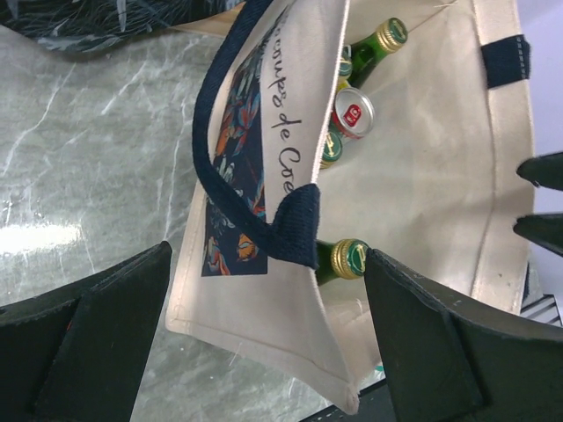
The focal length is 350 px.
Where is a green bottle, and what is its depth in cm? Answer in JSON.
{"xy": [390, 37], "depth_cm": 30.6}
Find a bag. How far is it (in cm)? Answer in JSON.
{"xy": [428, 189], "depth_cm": 30.9}
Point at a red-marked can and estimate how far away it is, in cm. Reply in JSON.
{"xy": [353, 118], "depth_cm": 33.5}
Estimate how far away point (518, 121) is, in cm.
26.0
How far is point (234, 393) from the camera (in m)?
0.363
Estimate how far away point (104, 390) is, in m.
0.095
